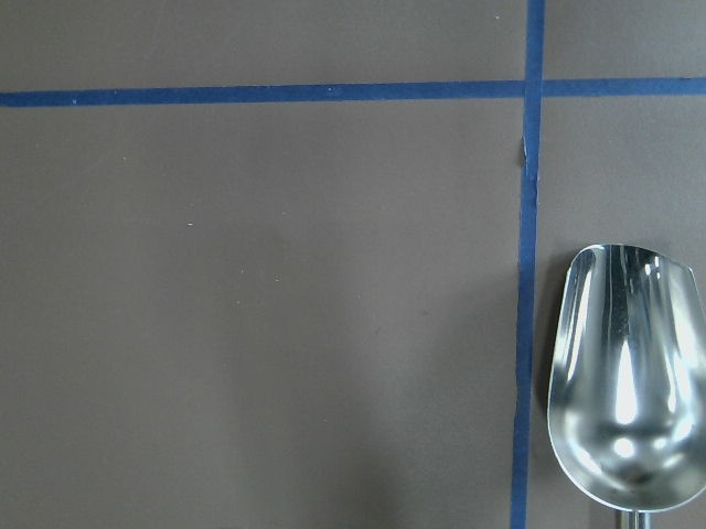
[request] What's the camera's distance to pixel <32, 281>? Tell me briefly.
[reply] 0.345m or so.
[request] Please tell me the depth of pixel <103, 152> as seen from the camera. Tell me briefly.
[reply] It's roughly 0.332m from the lens.
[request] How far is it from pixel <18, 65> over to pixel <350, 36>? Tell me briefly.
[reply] About 0.216m, straight-line.
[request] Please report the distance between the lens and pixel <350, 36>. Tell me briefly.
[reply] Close to 0.314m.
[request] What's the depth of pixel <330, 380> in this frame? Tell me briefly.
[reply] About 0.341m from the camera.
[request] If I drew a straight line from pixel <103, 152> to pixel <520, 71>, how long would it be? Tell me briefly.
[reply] My estimate is 0.270m.
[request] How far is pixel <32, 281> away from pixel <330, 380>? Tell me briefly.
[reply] Around 0.213m, point to point.
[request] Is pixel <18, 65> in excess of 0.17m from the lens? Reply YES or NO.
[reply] YES
